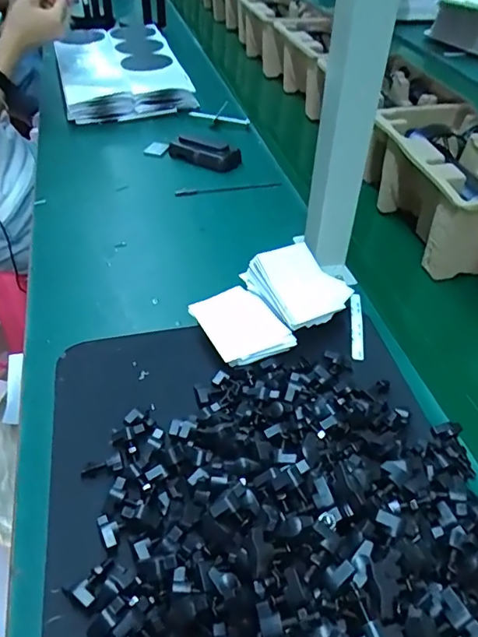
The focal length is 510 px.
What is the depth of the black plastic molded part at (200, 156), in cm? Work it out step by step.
Endpoints: (168, 148), (242, 162)
Real size ≈ 11.3 cm
Size in pixels = √((242 - 168)² + (162 - 148)²) = 75 px
Depth = focal length × real size / size in pixels = 510 × 11.3 / 75 = 76.8 cm
